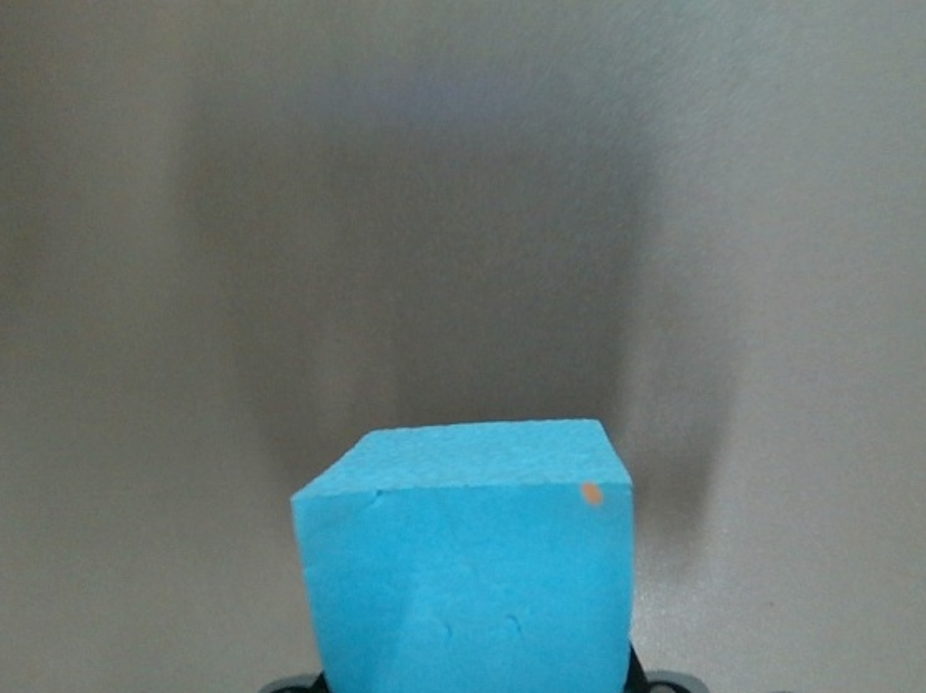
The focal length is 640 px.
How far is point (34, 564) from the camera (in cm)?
18.4
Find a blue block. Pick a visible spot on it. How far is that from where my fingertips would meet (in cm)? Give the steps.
Where the fingertips would meet: at (492, 634), depth ≈ 16.4 cm
Blue block: at (467, 551), depth ≈ 10.7 cm
Ahead = object depth − fingertip depth = 10.7 − 16.4 = -5.7 cm
Right of the fingertips ≈ -0.1 cm
Down from the fingertips ≈ -3.5 cm
Distance = √(ahead² + right² + down²) = √((-5.7)² + (-0.1)² + (-3.5)²) = 6.7 cm
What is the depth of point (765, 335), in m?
0.18
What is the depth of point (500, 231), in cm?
17.6
